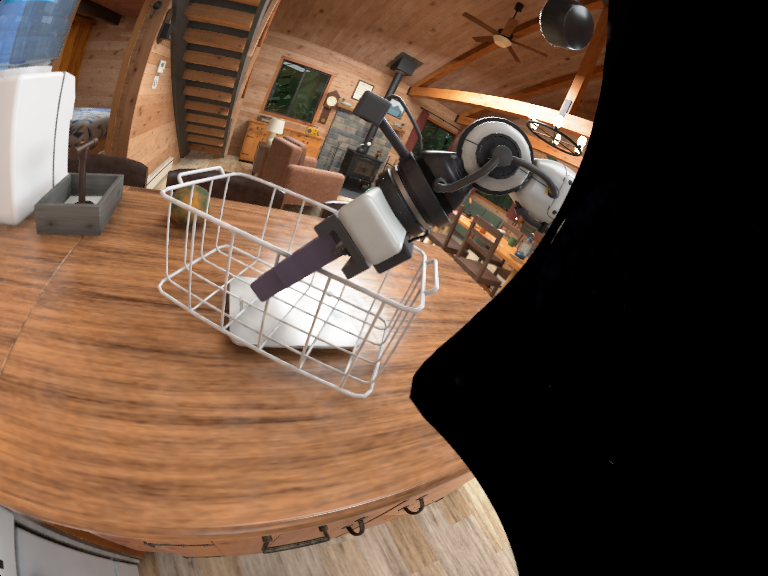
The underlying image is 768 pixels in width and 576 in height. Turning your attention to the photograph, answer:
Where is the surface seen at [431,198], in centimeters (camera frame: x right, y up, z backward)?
(3.5, 6.6, -20.5)

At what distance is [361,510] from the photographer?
261 mm

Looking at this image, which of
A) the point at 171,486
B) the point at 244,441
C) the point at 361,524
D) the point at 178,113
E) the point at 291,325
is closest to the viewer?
the point at 171,486

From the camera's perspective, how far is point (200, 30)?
147.4 centimetres

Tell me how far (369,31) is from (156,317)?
5442 mm

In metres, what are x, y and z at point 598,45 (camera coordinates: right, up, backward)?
(2.555, 2.888, -1.862)

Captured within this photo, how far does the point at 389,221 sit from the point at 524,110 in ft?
12.787

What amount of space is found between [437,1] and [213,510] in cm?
517.2

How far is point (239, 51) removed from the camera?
1906 millimetres

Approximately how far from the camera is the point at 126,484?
0.155 meters

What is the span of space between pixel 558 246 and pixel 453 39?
18.180 ft

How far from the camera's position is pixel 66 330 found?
0.224m

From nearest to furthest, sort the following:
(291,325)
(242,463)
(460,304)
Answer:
1. (242,463)
2. (291,325)
3. (460,304)

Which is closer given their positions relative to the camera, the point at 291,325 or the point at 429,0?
the point at 291,325

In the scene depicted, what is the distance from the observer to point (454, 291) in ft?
2.933

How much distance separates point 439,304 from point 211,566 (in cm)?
120.2

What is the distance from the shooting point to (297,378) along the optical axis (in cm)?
38.6

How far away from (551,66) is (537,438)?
600.2 cm

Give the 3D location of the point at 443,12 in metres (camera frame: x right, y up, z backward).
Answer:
(0.906, 4.194, -2.903)

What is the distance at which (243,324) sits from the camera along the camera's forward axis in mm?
373

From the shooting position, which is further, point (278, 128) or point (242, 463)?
point (278, 128)

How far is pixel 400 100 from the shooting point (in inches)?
7.61

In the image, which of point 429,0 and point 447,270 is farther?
point 429,0
